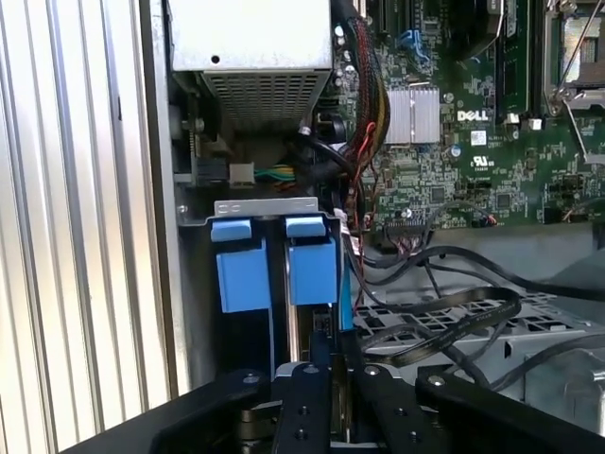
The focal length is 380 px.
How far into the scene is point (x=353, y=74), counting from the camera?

Around 28.8 cm.

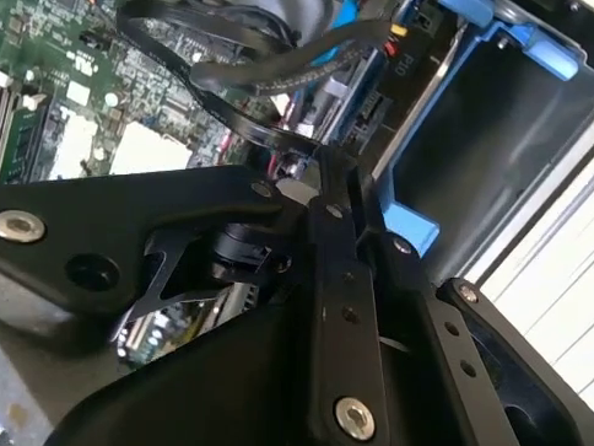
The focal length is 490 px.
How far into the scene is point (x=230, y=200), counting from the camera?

Around 10.4 cm.

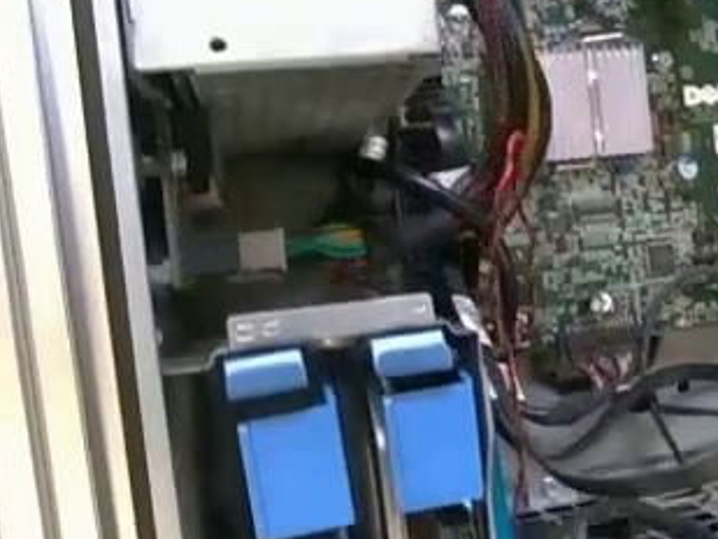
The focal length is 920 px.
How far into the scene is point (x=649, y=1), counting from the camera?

Around 35.0 cm.

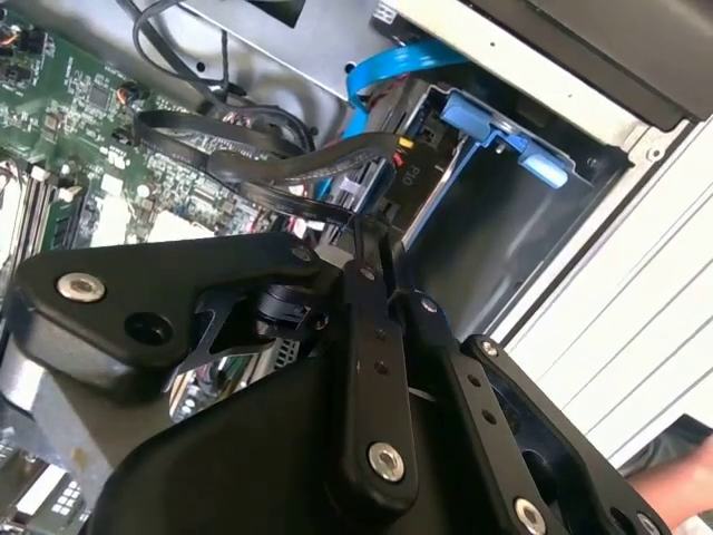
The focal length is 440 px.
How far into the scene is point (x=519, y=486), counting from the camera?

Around 6.9 cm.

